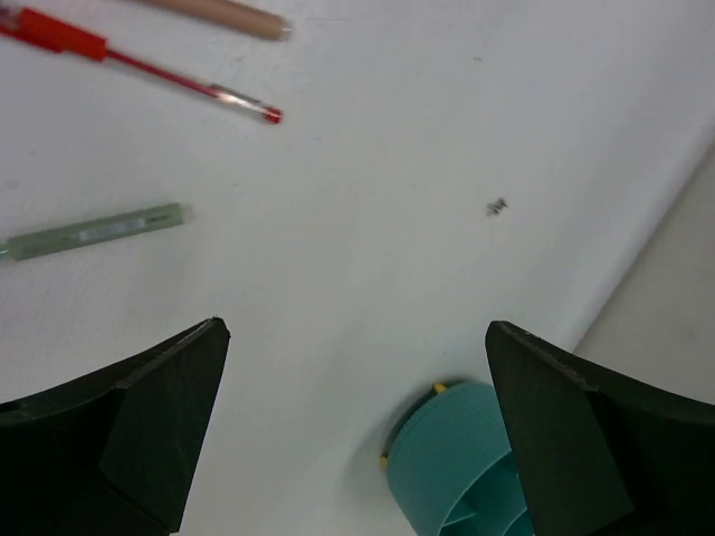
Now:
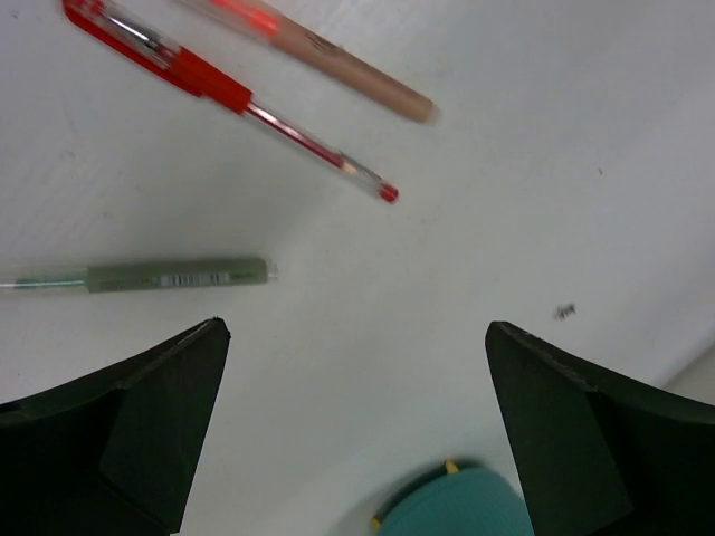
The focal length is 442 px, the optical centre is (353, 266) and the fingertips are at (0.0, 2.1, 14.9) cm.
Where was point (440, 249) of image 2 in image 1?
[345, 163]
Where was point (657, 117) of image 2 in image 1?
out of view
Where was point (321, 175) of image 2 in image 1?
[201, 109]
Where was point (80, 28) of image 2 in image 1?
out of view
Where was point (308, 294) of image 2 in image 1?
[230, 228]
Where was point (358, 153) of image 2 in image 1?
[230, 81]
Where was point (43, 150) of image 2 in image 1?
out of view
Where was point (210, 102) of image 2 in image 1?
[70, 54]
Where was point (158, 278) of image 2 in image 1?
[77, 235]
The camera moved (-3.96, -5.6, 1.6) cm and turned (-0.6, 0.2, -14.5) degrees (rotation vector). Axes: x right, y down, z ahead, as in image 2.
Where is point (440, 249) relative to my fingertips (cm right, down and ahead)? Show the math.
Match in image 1: (345, 163)
Lens distortion: small
With the camera's turn undone = (345, 163) rotated by (0.6, -0.2, 14.5) degrees = (370, 159)
Disparity in y = 159 - 249 = -90 px
Pixels from centre = 159 - 266 = -107 px
Depth = (focal length * move down - pixels from centre * move ahead) / disparity = (442 * (-5.6) - (-107) * 1.6) / (-90) = (-2475.2 - (-171.2)) / (-90) = -2304 / (-90) = 25.6 cm
Right of the camera = (x - centre x) * depth / focal length = (440 - 353) * 25.6 / 442 = 5.0 cm
Down from the camera = (y - centre y) * depth / focal length = (249 - 266) * 25.6 / 442 = -1.0 cm
From the fingertips = (right, down, depth) - fingertips = (5.0, -1.0, 25.6) - (0.0, 2.1, 14.9) = (5.0, -3.1, 10.7) cm
If I closed now, would that point be between the fingertips? no
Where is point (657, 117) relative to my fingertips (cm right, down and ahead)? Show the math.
Match in image 1: out of view, so can't triangulate
Depth by eye: about 25.9 cm
Right of the camera: about 18.1 cm
Down from the camera: about -8.8 cm
From the fingertips = (right, down, depth) - fingertips = (18.1, -8.8, 25.9) - (0.0, 2.1, 14.9) = (18.1, -10.9, 11.0) cm
If I closed now, would that point be between the fingertips? no
